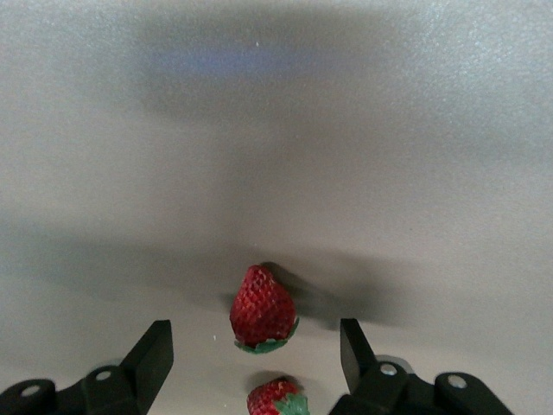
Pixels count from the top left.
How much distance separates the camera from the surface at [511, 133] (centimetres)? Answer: 11.4 cm
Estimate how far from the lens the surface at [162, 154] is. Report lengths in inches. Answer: 5.6 in
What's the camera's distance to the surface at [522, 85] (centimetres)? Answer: 10.7 cm
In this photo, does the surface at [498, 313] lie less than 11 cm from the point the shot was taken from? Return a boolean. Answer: false
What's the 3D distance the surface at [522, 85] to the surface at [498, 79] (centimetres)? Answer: 0.8 cm
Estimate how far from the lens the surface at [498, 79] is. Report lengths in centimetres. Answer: 10.8 cm
